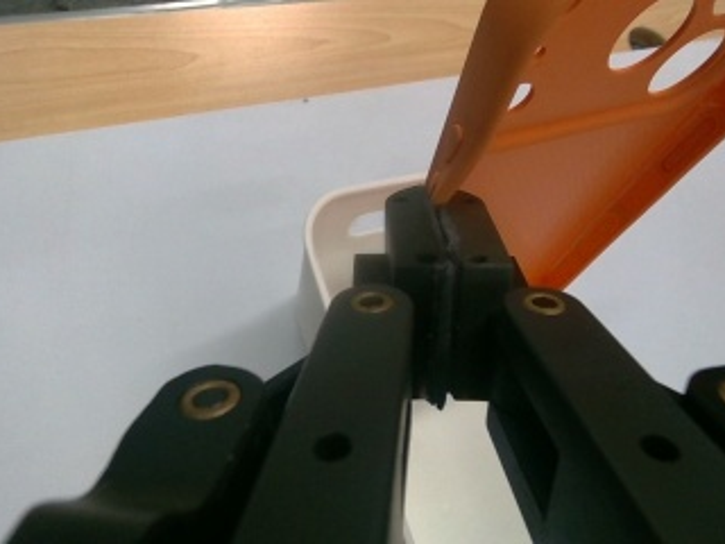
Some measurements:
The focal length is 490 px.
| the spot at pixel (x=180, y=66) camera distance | 13 in |
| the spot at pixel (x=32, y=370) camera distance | 9 in |
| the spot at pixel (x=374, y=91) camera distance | 13 in |
